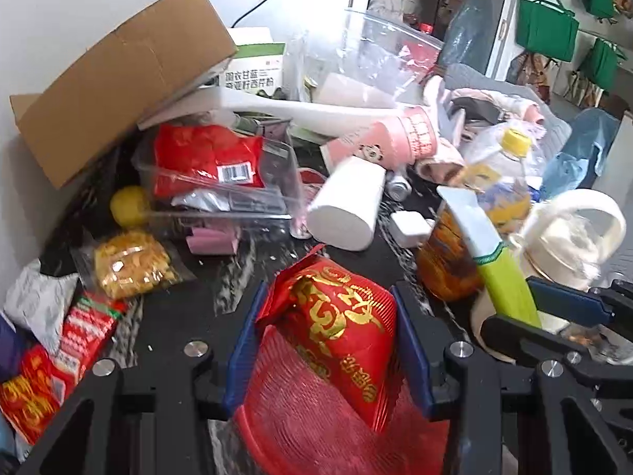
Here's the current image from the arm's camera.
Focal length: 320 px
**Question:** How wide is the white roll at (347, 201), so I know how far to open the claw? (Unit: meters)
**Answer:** Approx. 0.077m

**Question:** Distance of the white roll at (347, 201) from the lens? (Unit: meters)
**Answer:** Approx. 0.374m

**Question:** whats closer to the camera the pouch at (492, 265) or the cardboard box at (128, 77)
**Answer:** The pouch

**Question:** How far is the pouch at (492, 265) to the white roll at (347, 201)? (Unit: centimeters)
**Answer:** Approx. 24.7cm

